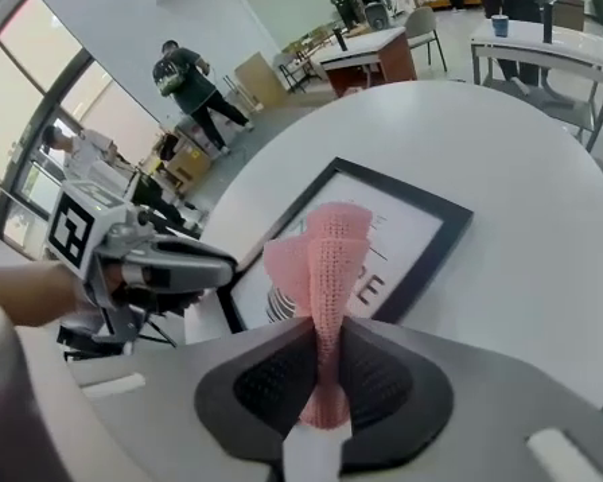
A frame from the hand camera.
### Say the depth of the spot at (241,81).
~272.5 cm.

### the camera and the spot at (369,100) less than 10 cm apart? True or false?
False.

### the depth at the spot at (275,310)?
~17.4 cm.

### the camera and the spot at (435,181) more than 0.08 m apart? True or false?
True.

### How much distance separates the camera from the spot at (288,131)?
~34.5 cm.

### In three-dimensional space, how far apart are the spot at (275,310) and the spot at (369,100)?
~31.4 cm.

